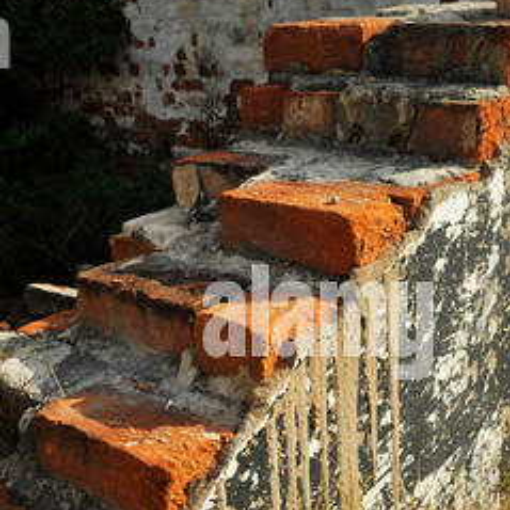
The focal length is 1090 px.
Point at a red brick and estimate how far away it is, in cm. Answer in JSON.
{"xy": [314, 222], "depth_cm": 116.2}
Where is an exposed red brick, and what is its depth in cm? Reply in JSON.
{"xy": [472, 50], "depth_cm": 133.8}
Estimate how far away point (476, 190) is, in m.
1.27
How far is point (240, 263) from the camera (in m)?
1.25
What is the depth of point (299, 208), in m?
1.17
